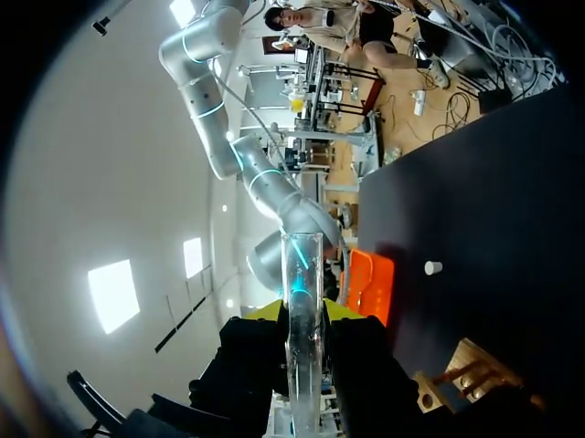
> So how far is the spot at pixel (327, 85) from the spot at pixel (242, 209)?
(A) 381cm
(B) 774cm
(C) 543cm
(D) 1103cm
A
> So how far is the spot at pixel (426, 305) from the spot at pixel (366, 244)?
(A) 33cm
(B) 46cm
A
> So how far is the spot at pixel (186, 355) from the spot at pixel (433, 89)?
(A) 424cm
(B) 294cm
A
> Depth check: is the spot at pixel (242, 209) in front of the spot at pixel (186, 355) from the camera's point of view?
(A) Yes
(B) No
B
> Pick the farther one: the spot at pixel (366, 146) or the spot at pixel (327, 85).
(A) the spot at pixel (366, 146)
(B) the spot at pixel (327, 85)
B
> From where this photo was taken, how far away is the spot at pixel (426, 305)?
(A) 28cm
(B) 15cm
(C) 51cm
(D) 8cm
A
